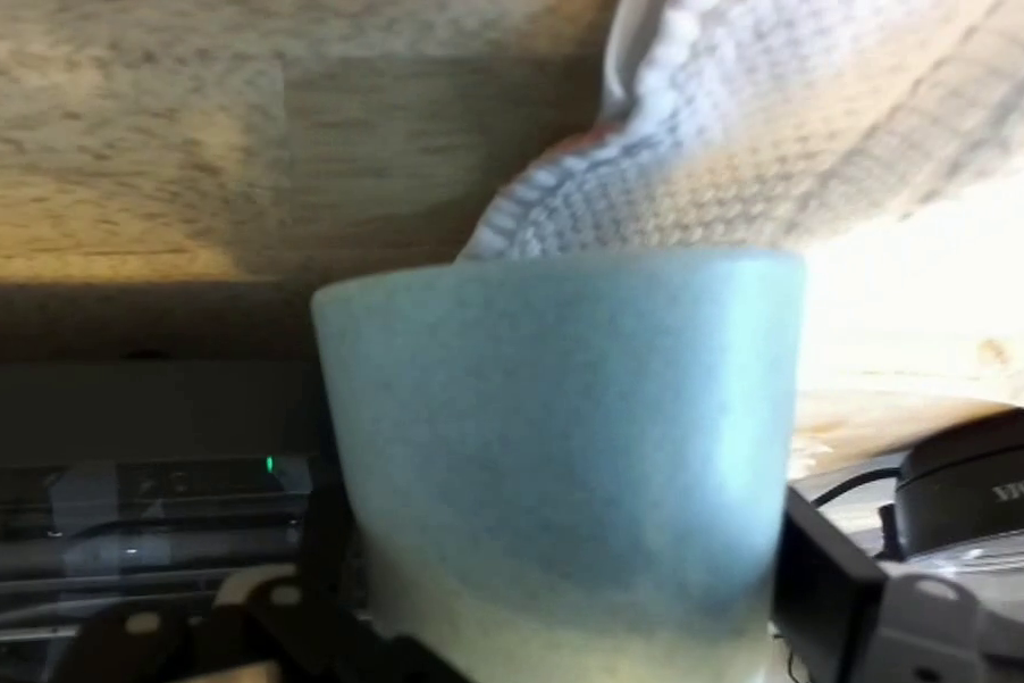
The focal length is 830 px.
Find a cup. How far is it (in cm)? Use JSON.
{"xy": [564, 421], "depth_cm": 11.1}
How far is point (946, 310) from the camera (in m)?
0.266
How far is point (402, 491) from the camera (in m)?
0.126
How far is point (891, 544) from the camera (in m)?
0.441
